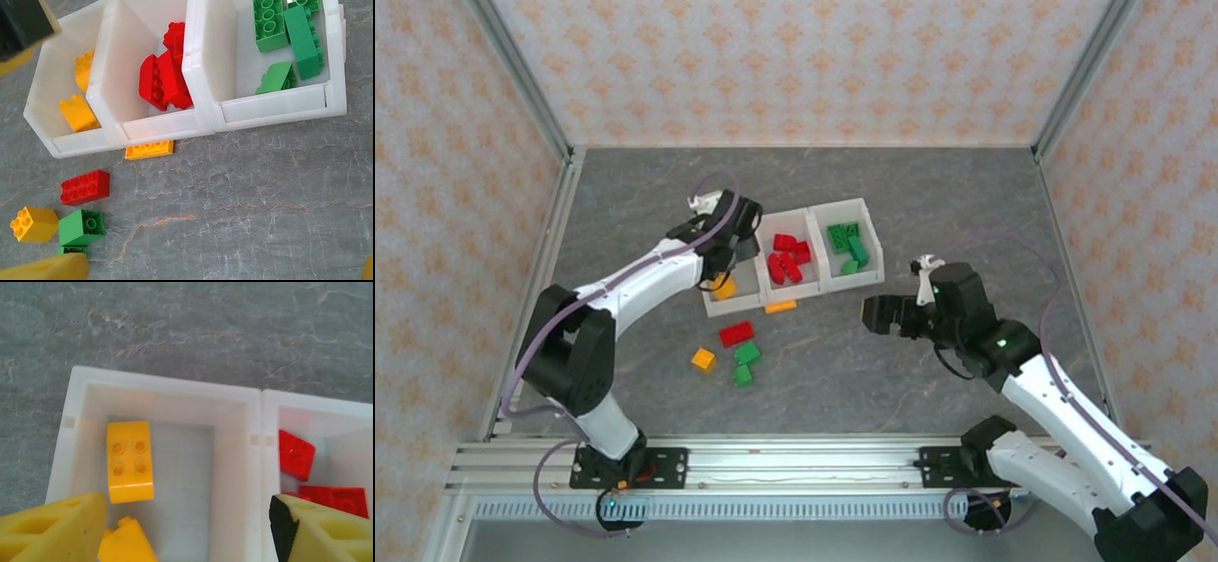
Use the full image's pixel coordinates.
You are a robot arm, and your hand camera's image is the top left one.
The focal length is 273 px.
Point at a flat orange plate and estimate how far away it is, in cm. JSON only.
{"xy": [149, 149], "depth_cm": 31.5}
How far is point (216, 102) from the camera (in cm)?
25.1
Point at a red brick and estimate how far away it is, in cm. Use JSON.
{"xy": [85, 187], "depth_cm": 33.8}
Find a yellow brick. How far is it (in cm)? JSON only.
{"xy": [33, 223], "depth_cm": 33.3}
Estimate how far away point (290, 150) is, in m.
0.261
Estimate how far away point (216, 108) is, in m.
0.252
